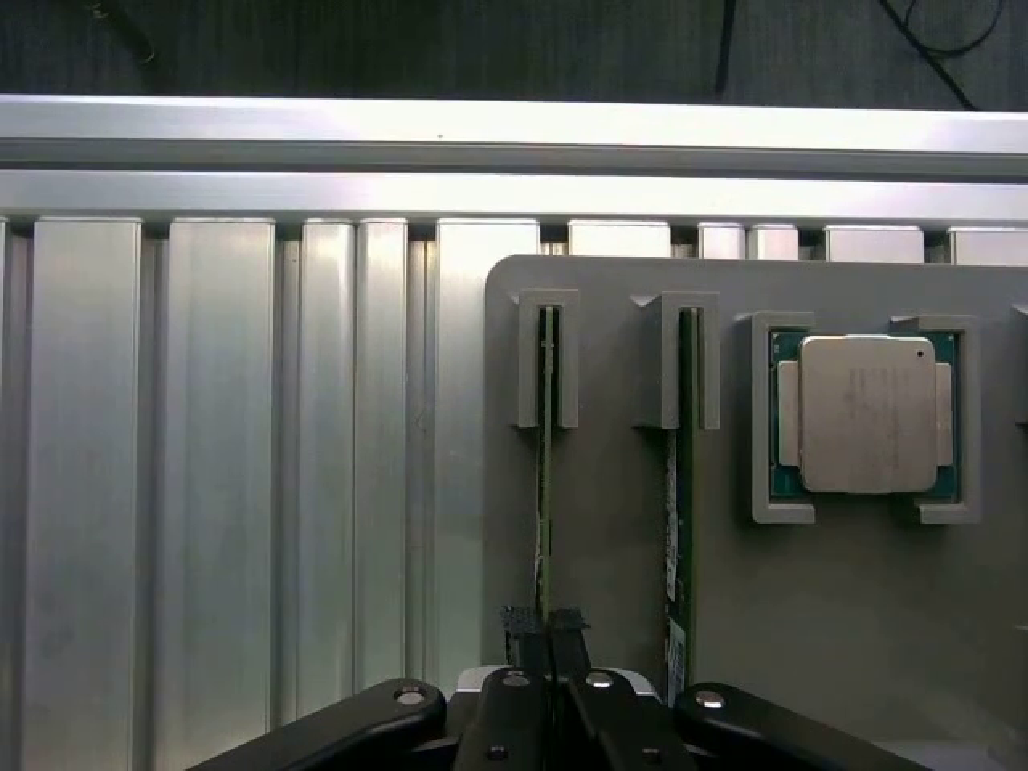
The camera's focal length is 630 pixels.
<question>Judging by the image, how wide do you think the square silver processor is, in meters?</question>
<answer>0.039 m.</answer>
